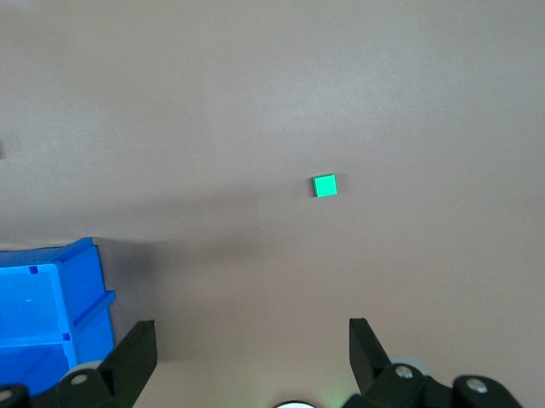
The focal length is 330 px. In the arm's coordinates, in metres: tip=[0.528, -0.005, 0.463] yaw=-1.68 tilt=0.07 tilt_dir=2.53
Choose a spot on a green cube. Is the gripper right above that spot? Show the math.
Green cube: pixel (324, 183)
Going straight down, the gripper lands at: (274, 193)
Gap right in the picture: about 0.090 m
Gap up in the picture: about 0.022 m
Picture right, in the arm's axes = (cos(yaw), sin(yaw)) = (cos(-1.68), sin(-1.68)) = (-0.109, -0.994)
Picture up, in the arm's axes = (-sin(yaw), cos(yaw)) = (0.994, -0.109)
Move = gap right * picture right + gap up * picture up = 0.090 * (-0.109, -0.994) + 0.022 * (0.994, -0.109) = (0.012, -0.092) m
Target = tip + move = (0.528, -0.005) + (0.012, -0.092) = (0.540, -0.097) m
Length of the move = sqrt(0.012^2 + (-0.092)^2) = 0.093 m
Lined up (within 0.02 m)? 0.093 >= 0.02, so no
